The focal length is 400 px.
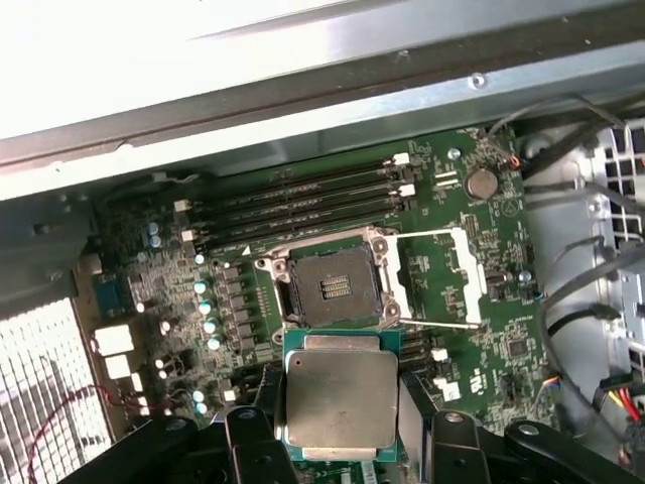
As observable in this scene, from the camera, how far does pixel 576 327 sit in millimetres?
305

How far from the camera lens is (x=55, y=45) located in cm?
28.6

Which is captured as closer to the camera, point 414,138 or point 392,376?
point 392,376

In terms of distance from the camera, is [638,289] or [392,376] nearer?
[392,376]

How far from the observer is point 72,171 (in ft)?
0.43

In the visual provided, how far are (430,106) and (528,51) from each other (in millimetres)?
35

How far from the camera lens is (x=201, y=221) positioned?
0.911 ft

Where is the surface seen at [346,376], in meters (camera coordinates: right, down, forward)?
(0.010, 0.048, 0.149)

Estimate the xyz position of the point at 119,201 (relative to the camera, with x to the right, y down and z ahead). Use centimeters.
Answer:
(-14.1, -3.4, 27.8)

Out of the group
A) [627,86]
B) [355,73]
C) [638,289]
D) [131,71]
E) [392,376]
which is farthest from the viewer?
[131,71]

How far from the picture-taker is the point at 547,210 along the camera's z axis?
0.30 metres

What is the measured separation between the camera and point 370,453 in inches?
5.93

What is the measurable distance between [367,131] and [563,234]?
18.3 cm

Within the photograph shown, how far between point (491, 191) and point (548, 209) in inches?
2.34

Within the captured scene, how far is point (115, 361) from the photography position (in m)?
0.26

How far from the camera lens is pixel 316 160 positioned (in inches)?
10.91

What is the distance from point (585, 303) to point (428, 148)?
0.17m

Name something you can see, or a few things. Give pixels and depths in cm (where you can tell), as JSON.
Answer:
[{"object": "cpu", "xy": [340, 399], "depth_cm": 15.0}, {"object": "green motherboard", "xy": [483, 333]}, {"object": "dark square socket", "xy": [333, 287], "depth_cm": 28.4}]
